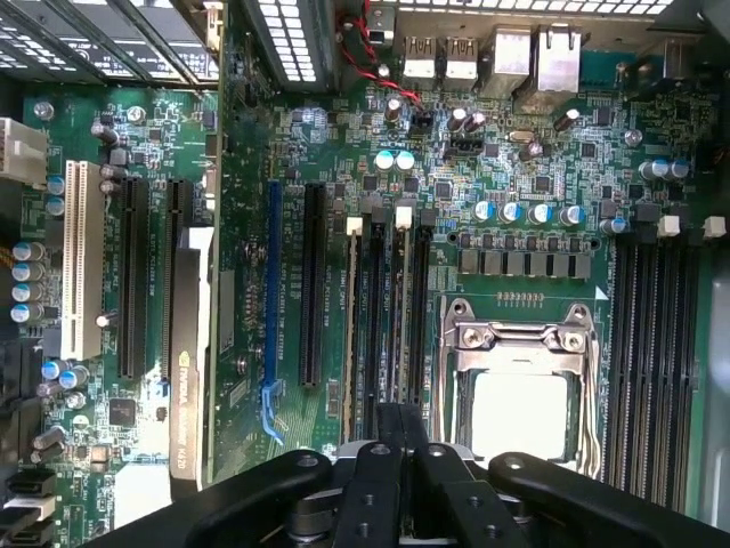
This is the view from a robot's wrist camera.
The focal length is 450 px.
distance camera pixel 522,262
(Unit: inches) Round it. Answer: Approximately 8 in
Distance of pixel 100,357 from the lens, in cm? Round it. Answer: Approximately 21 cm
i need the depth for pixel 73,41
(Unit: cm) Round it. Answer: Approximately 17 cm
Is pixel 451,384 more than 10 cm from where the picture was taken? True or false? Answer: True
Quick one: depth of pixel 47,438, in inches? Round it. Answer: Approximately 8 in
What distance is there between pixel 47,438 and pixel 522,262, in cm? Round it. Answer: Approximately 23 cm
